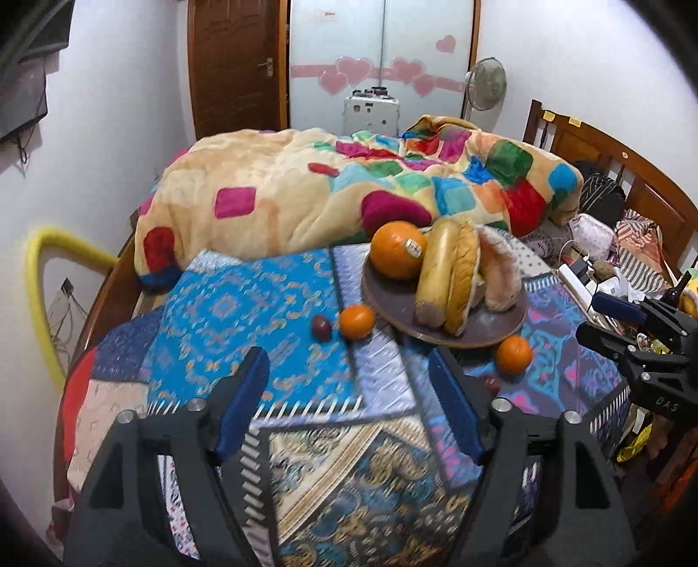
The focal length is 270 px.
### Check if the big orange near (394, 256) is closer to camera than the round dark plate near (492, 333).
No

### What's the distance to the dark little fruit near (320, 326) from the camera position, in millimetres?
243

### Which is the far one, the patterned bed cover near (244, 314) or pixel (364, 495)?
patterned bed cover near (244, 314)

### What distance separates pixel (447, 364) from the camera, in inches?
3.8

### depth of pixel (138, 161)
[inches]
48.7

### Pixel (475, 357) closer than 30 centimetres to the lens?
Yes

